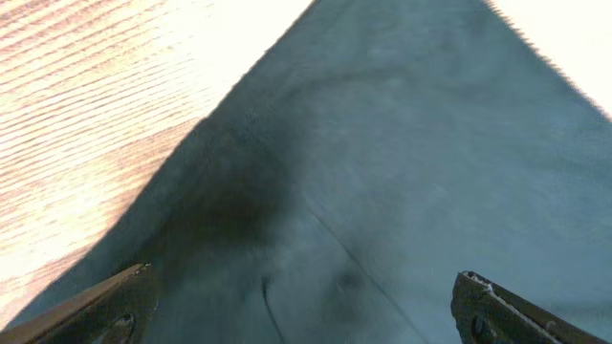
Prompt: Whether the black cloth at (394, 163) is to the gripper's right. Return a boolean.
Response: True

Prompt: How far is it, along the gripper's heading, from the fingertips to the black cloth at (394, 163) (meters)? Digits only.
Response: 0.094

